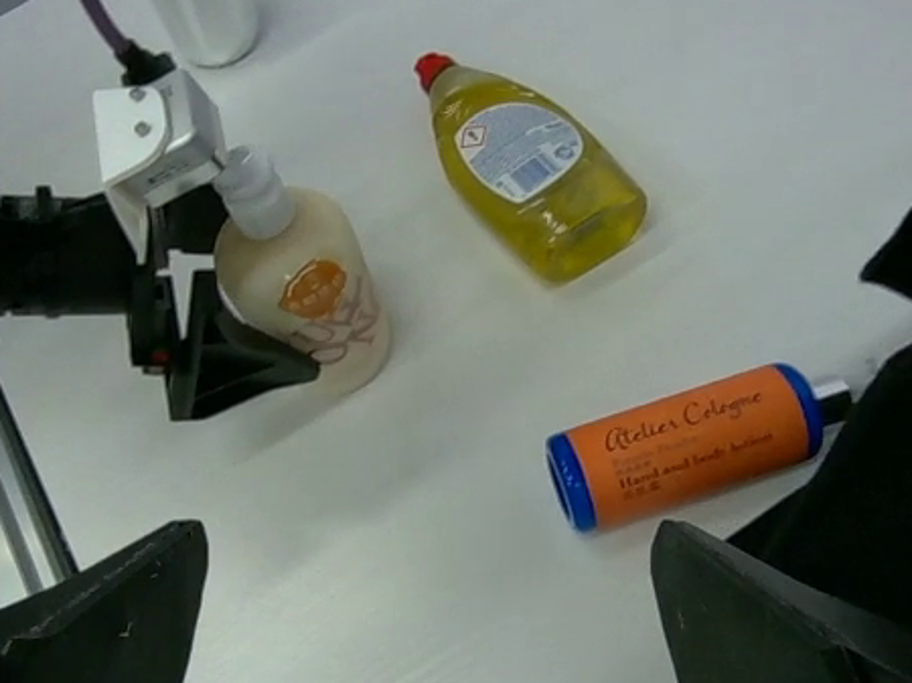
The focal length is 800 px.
[request] By how much should the gripper move forward to bring its tips level with the blue cap at (564, 469)?
1. 8.0 cm
2. 17.1 cm
[reply] 2.
[request] What's the along-axis gap between the gripper tips and the orange bottle at (732, 430)?
1. 17.9 cm
2. 9.8 cm
3. 32.8 cm
[reply] 1.
[request] The gripper must shift which way to line up with the orange bottle at (732, 430), left or right?
1. left
2. right
[reply] 2.
